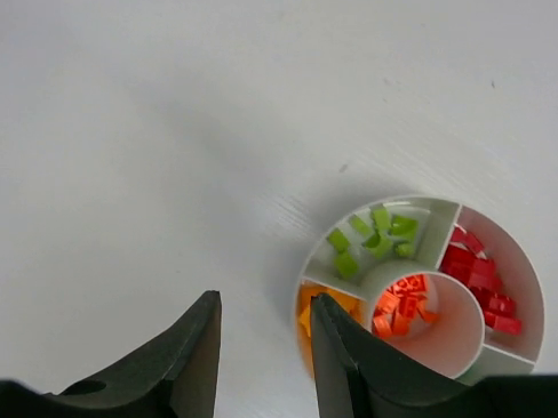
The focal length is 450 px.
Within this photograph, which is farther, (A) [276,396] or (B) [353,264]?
(A) [276,396]

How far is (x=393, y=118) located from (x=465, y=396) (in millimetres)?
340

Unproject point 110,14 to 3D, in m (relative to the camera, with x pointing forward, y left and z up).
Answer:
(0.387, 0.143, 0.165)

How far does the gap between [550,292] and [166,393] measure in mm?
358

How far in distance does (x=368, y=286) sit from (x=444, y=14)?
0.740 ft

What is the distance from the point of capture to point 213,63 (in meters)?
0.376

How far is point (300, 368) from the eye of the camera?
1.179 feet

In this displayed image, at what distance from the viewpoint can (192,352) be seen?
0.302ft

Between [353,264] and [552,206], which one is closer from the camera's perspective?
[353,264]

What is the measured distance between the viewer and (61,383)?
14.90 inches

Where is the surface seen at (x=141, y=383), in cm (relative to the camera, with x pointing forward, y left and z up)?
(7.4, 2.3, -3.0)

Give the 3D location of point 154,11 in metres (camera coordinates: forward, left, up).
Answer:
(0.383, 0.104, 0.164)

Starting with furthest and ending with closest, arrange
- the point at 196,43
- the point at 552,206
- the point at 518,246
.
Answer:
the point at 196,43 > the point at 552,206 > the point at 518,246

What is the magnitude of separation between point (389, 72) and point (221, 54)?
13.6 cm

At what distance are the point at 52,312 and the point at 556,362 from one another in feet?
1.365

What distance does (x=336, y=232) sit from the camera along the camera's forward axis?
332 mm

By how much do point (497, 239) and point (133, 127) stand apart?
11.50 inches

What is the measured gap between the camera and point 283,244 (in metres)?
0.365

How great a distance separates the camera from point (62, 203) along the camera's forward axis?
0.385 m

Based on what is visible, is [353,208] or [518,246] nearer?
[518,246]

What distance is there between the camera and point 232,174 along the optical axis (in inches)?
14.61

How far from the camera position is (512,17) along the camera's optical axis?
13.91 inches

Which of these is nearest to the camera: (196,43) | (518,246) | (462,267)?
(518,246)
